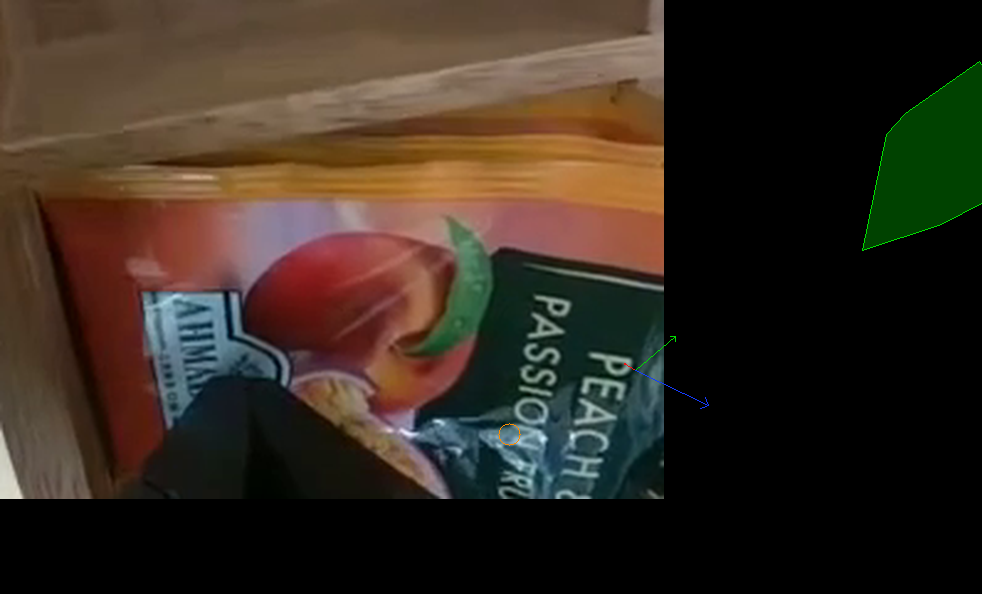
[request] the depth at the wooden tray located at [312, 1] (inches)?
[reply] It's about 4.6 in away.
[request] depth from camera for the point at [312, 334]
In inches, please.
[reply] Approximately 3.7 in.
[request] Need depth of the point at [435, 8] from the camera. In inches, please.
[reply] 4.4 in.
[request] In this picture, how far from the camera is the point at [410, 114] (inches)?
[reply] Approximately 3.6 in.
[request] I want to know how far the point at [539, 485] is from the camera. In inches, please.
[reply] It's roughly 4.1 in from the lens.
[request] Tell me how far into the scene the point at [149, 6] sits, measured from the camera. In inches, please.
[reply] I'd estimate 4.3 in.
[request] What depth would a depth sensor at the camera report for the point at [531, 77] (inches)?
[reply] Approximately 3.7 in.
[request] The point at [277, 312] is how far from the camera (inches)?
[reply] It's roughly 3.7 in from the lens.
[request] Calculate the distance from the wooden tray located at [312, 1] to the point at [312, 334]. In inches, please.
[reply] About 1.9 in.
